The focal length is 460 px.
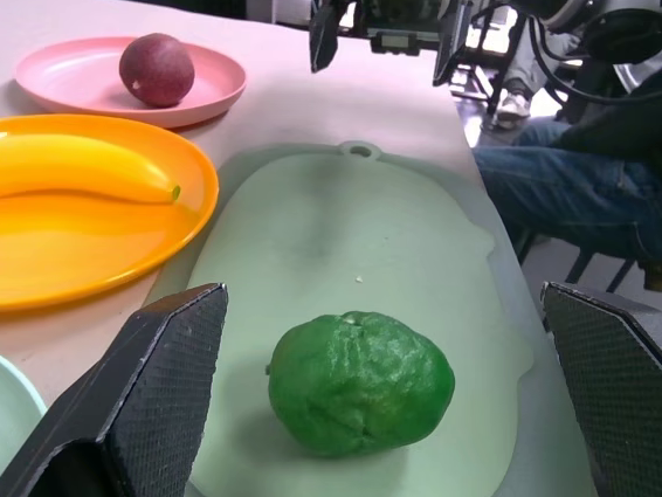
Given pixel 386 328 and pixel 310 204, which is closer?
pixel 386 328

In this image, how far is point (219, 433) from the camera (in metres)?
0.171

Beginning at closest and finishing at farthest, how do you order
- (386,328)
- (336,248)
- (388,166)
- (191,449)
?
(191,449) → (386,328) → (336,248) → (388,166)

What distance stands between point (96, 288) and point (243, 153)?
17.3 cm

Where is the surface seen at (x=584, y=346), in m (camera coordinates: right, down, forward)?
(0.047, 0.018, 0.083)

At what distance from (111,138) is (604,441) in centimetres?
33.6

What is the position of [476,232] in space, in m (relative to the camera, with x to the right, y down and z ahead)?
(0.097, -0.011, 0.305)

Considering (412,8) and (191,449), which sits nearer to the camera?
(191,449)

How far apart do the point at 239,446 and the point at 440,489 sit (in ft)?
0.247

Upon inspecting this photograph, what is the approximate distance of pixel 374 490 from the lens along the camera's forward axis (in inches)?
6.39

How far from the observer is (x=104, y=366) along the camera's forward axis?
0.214 feet

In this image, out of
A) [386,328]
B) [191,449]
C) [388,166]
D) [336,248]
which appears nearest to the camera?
[191,449]

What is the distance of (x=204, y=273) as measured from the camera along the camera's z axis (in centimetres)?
24.3

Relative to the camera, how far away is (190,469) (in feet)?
0.261

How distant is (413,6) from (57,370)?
0.282 m

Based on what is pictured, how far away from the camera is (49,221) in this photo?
10.52 inches

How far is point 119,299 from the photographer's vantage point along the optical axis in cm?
22.5

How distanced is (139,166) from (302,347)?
194 mm

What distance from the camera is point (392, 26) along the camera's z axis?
12.14 inches

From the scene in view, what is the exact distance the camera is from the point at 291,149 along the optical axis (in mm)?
374

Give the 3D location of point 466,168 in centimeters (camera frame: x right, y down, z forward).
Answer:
(11.0, -6.5, 37.5)

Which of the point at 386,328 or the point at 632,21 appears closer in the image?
the point at 386,328

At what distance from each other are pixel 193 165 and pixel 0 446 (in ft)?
0.634
